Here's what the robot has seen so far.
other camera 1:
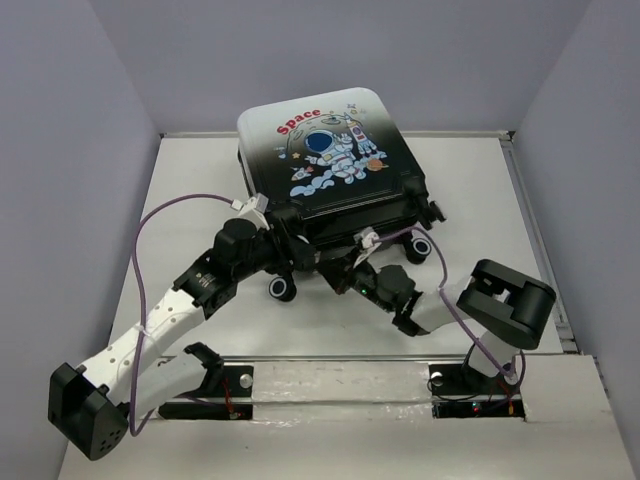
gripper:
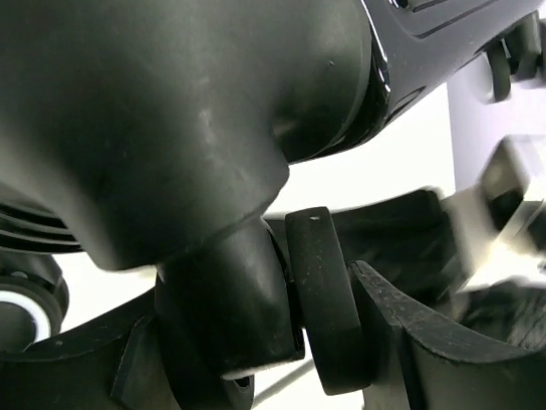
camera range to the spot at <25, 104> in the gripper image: 7 cm
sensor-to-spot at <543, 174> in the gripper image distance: 19 cm
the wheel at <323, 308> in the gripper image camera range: 9 cm
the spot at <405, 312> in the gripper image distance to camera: 9 cm
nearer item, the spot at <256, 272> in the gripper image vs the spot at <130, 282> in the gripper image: the spot at <256, 272> in the gripper image
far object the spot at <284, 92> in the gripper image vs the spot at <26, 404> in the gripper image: the spot at <284, 92> in the gripper image
